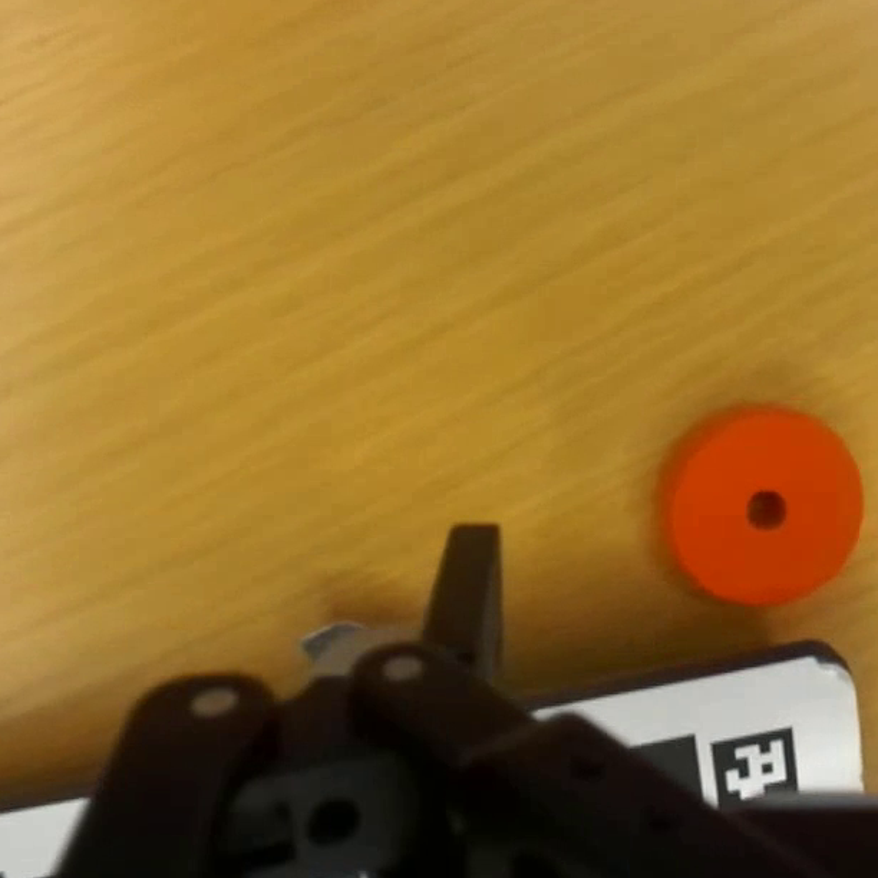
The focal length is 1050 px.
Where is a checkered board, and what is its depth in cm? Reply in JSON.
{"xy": [739, 725], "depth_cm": 18.7}
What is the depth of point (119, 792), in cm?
9.4
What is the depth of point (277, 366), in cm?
18.5
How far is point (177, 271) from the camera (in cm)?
18.0
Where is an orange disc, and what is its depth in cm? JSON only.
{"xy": [765, 488], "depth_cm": 18.9}
